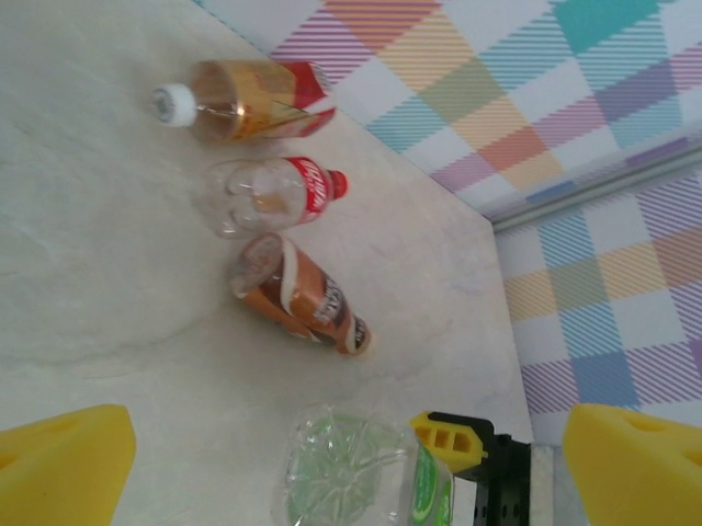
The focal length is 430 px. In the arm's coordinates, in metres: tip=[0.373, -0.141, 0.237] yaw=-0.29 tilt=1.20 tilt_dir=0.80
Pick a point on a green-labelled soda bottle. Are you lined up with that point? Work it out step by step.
Green-labelled soda bottle: at (362, 477)
Spot straight below the gripper: (19, 474)
Gap right in the image ~ 0.090 m
Gap up in the image ~ -0.004 m
Image right, in the arm's axes = (cos(yaw), sin(yaw)) = (cos(-0.29), sin(-0.29)) = (0.958, -0.286)
Image up, in the arm's axes = (-sin(yaw), cos(yaw)) = (0.286, 0.958)
Move = gap right * image right + gap up * image up = 0.090 * (0.958, -0.286) + (-0.004) * (0.286, 0.958) = (0.085, -0.030) m
Target = tip + move = (0.373, -0.141) + (0.085, -0.030) = (0.458, -0.171) m
Distance to move = sqrt(0.085**2 + (-0.030)**2) = 0.090 m
Lined up (within 0.02 m)? 0.090 >= 0.02, so no
